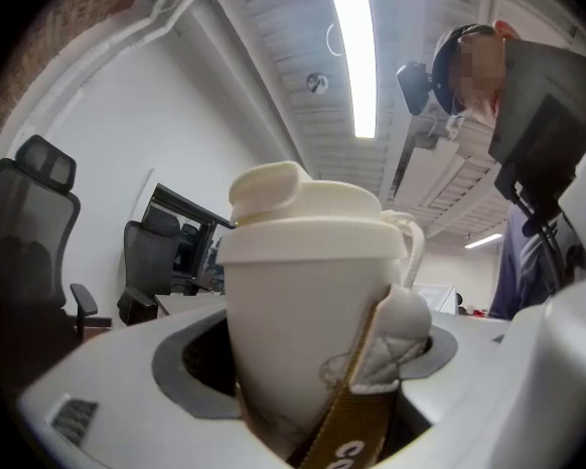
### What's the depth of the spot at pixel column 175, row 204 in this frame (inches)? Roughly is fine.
57 inches

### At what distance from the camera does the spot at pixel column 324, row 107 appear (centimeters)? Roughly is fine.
150 centimeters

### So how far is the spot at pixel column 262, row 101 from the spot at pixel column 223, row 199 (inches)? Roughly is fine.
46 inches

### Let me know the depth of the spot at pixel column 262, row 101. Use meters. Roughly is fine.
1.17 meters

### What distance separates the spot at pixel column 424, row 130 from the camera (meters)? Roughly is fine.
1.18 meters

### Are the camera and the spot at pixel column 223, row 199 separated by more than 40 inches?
yes

